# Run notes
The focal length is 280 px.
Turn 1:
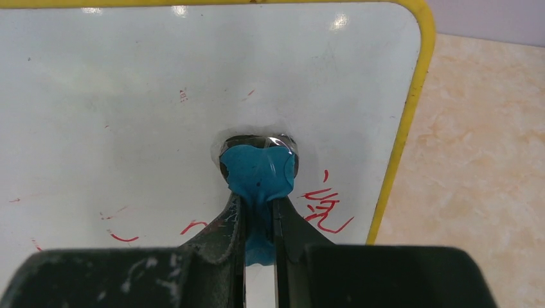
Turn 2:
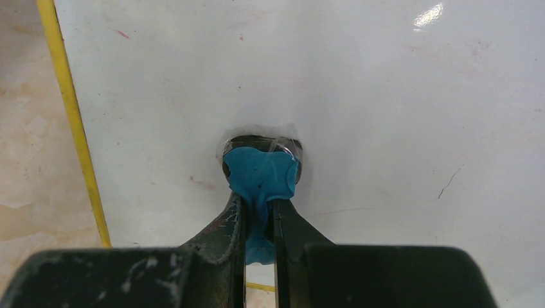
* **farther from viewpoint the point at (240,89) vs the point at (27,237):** The point at (27,237).
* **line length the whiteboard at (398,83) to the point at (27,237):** 28.2 centimeters.
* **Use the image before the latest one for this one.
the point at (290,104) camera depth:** 12.6 centimeters.
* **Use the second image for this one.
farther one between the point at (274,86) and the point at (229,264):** The point at (274,86).
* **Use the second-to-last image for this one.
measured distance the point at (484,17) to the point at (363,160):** 40.2 centimeters.
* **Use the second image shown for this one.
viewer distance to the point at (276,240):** 8.5 centimeters.
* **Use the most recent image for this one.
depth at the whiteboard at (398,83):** 11.2 centimeters.
